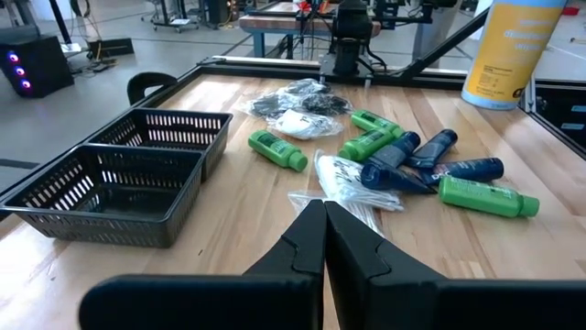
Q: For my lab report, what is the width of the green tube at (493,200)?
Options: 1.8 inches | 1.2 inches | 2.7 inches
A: 1.2 inches
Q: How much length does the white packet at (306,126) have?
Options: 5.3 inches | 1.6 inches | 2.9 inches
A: 5.3 inches
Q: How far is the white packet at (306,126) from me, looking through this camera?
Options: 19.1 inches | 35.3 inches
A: 19.1 inches
